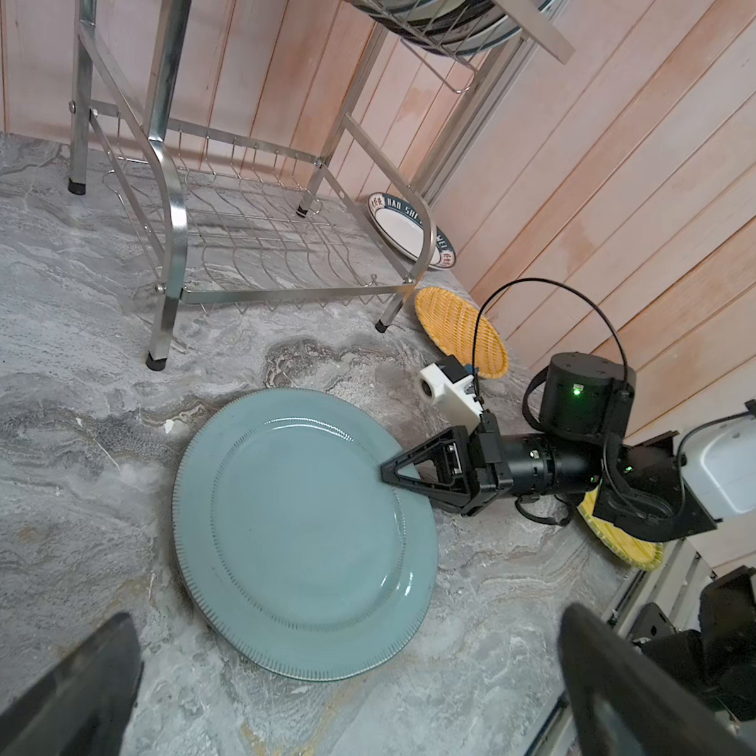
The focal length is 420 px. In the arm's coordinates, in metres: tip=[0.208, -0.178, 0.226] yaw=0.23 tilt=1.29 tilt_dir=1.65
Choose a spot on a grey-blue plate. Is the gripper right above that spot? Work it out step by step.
Grey-blue plate: pixel (307, 549)
Going straight down, the gripper lands at: (168, 750)
Error right in the image ≈ 0.072 m
Error up in the image ≈ 0.120 m
Image right, in the arm's axes = (cos(yaw), sin(yaw)) = (cos(0.23), sin(0.23)) = (0.974, 0.228)
Image up, in the arm's axes = (-sin(yaw), cos(yaw)) = (-0.228, 0.974)
Move = error right * image right + error up * image up = 0.072 * (0.974, 0.228) + 0.120 * (-0.228, 0.974) = (0.043, 0.133) m
Goal = tip + move = (0.208, -0.178) + (0.043, 0.133) = (0.251, -0.045) m
Distance to move = sqrt(0.043^2 + 0.133^2) = 0.140 m
Lined up (within 0.02 m)? 0.140 >= 0.02, so no
